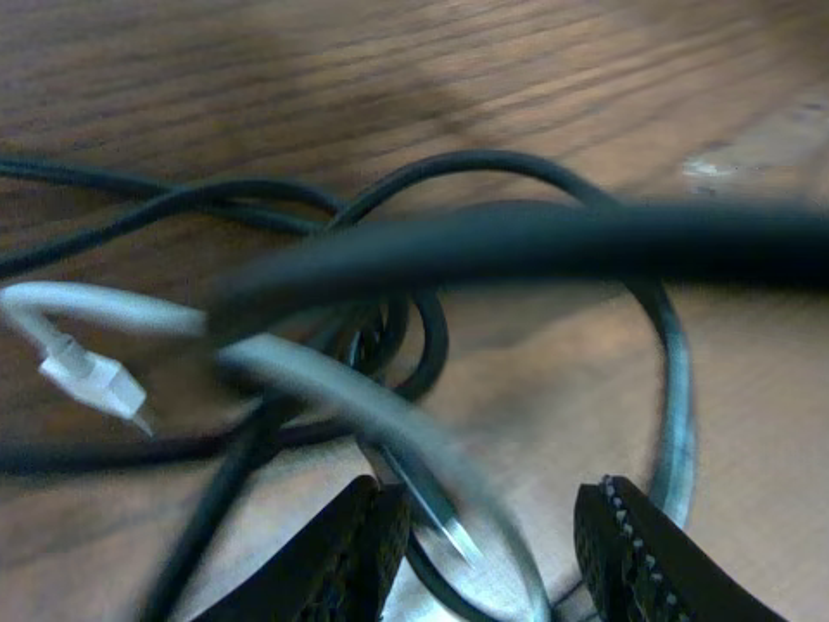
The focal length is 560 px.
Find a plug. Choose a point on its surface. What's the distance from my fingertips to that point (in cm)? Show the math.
Where the fingertips would meet: pixel (486, 510), depth ≈ 9.5 cm
Plug: pixel (92, 377), depth ≈ 12.4 cm
Ahead = object depth - fingertip depth = 12.4 - 9.5 = 2.9 cm
Right of the fingertips ≈ -8.8 cm
Down from the fingertips ≈ -1.9 cm
Total distance = √(ahead² + right² + down²) = √(2.9² + (-8.8)² + (-1.9)²) = 9.5 cm
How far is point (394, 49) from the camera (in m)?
0.155
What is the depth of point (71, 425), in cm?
12.2
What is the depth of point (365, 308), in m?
0.144
